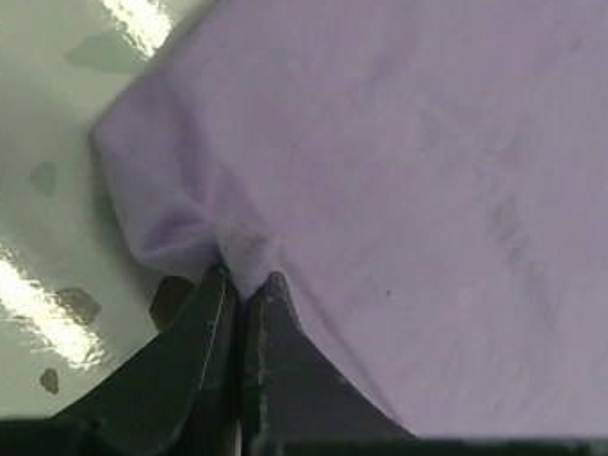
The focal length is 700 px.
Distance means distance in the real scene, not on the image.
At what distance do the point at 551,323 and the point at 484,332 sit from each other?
4.0 cm

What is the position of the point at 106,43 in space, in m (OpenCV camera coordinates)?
(-0.051, -0.047, 0.173)

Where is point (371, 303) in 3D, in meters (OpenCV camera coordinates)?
(0.024, 0.027, 0.252)

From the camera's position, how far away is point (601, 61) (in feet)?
0.881

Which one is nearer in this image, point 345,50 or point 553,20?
point 345,50

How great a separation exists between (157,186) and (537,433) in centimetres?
16.5

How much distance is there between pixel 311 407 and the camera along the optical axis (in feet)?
0.259

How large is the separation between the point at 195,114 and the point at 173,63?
16 millimetres

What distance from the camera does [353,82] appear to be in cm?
21.5

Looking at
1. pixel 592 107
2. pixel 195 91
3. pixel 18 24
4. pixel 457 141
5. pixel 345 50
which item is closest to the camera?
pixel 18 24

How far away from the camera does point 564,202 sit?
0.286 metres

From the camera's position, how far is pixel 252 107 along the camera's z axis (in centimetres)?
19.9

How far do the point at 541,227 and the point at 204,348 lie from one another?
21.6cm

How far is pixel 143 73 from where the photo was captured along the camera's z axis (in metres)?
0.181

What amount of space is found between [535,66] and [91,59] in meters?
0.160

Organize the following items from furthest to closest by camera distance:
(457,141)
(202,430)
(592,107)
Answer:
(592,107) > (457,141) > (202,430)

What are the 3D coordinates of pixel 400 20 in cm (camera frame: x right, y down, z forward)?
(3.0, -6.5, 21.5)

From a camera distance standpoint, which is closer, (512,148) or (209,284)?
(209,284)

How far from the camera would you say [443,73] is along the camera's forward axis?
0.757 ft

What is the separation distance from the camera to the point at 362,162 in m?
0.228

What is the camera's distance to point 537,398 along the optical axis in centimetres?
32.6

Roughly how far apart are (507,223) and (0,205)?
0.606ft

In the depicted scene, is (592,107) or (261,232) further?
(592,107)
